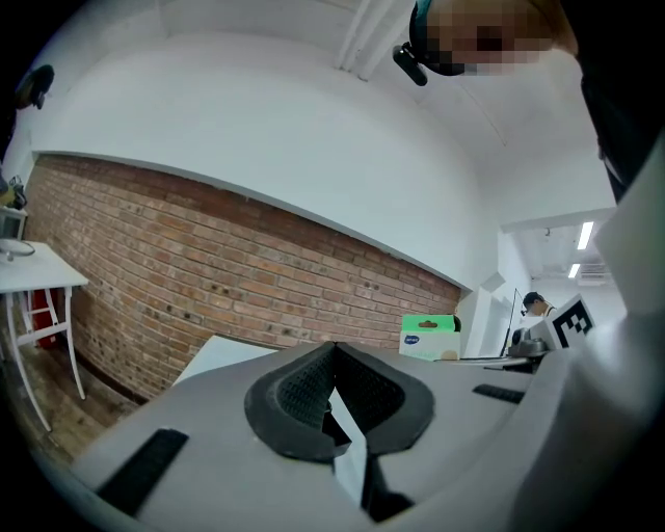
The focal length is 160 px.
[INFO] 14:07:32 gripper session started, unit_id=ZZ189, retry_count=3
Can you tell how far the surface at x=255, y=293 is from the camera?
0.696 meters
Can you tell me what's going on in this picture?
A wide-angle view from a gripper shows its black ridged fingers around a white strip, in a room with a brick and white wall, a white table, a green and white box and people nearby.
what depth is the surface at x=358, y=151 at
0.764 meters
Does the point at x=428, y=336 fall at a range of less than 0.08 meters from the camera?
no
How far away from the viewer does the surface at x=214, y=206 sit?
0.626 meters
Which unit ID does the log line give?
ZZ189
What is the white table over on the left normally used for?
It is normally used for putting things on or working at.
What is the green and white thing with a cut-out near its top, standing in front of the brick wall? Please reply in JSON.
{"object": "box"}
